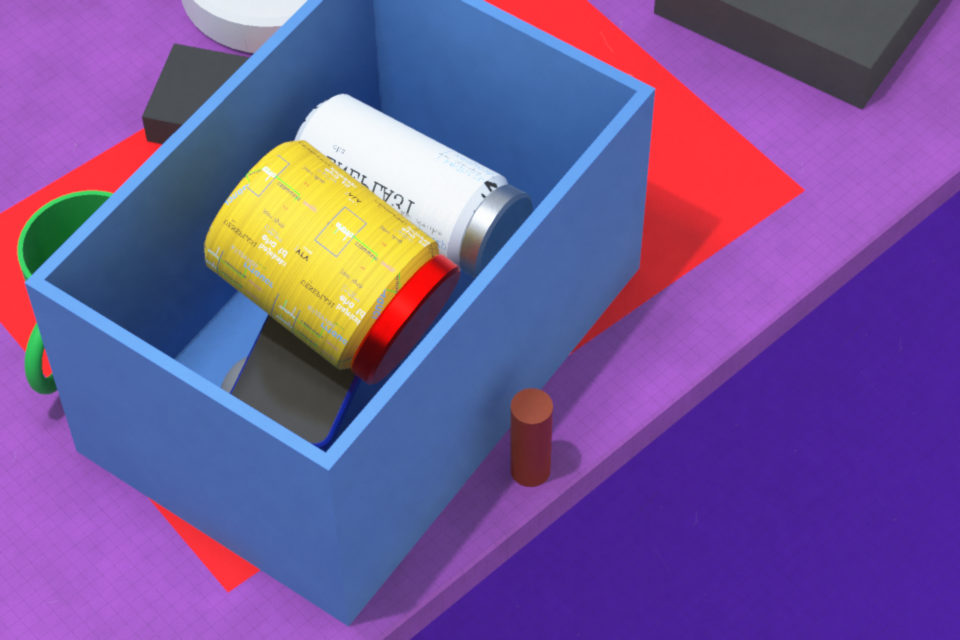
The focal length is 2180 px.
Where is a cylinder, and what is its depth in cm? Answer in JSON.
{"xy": [531, 437], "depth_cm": 122.0}
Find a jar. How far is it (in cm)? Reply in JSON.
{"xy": [330, 260], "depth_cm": 115.2}
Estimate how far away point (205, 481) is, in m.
1.188
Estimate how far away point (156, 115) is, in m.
1.393
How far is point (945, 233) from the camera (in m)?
2.491
